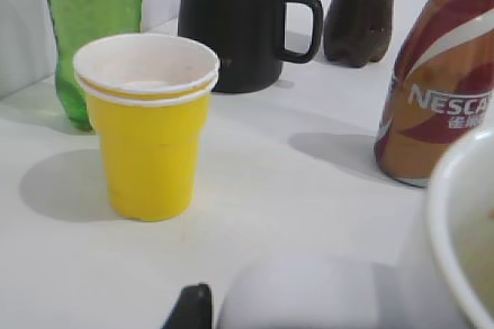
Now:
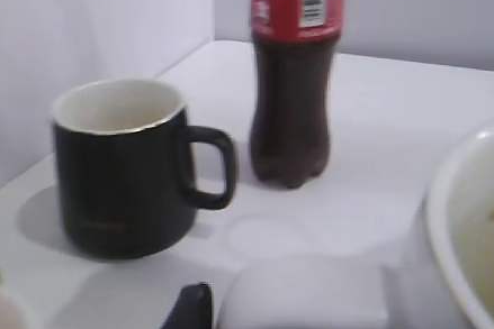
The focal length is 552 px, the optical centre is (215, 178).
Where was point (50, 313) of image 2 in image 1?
hidden
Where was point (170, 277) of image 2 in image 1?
[261, 106]
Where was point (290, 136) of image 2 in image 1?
[360, 21]
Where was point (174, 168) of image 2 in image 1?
[273, 24]
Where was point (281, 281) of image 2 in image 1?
moved
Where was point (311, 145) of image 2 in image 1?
[375, 32]
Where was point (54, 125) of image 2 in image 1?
out of view
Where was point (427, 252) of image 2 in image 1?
on the gripper
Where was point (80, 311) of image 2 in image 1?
hidden
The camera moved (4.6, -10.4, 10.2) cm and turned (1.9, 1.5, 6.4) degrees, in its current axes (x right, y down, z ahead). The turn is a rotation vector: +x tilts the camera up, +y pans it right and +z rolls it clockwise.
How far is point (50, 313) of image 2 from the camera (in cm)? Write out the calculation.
Same point in image 1: hidden, so can't triangulate
Estimated depth ~ 30.8 cm
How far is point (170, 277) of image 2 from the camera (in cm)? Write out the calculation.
Same point in image 1: (261, 106)
Lens distortion: small
With the camera's turn undone = (261, 106) rotated by (-1.9, -1.5, -6.4) degrees = (239, 121)
Disparity in y = 121 - 277 = -156 px
Pixels from centre = 121 - 178 = -57 px
Depth = (focal length * move down - pixels from centre * move ahead) / disparity = (552 * (-10.4) - (-57) * 10.2) / (-156) = (-5740.8 - (-581.4)) / (-156) = -5159.4 / (-156) = 33.1 cm
